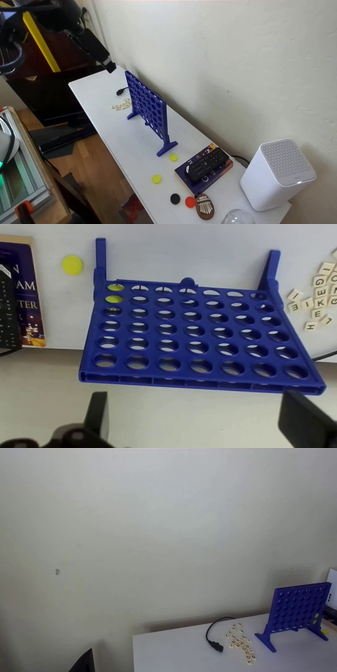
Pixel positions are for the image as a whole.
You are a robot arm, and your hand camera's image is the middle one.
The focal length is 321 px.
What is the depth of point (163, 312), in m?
0.434
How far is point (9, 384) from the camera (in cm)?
61.5
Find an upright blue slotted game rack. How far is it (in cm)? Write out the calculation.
Pixel: (181, 331)
Edges: (93, 310), (291, 323)
Span in the image = sqrt((291 - 93)**2 + (323 - 310)**2) = 198 px
Actual span ~ 25.5 cm
Depth = focal length * actual span / span in the image = 321 * 25.5 / 198 = 41.3 cm
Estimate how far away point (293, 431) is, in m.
0.146
